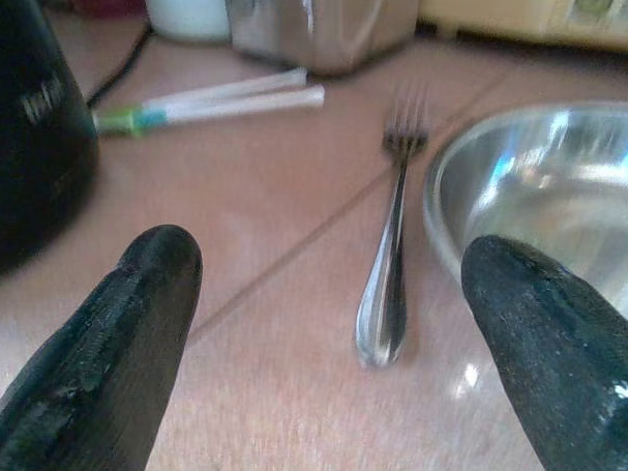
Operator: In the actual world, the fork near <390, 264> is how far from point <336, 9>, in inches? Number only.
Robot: 6.9
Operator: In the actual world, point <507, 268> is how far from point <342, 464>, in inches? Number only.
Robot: 2.7
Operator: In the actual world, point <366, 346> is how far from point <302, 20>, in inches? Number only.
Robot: 8.4
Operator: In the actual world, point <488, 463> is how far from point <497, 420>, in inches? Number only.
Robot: 0.5
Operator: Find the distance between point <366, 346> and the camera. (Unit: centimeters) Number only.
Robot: 13.9
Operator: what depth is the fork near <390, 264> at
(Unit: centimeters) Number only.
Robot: 16.4
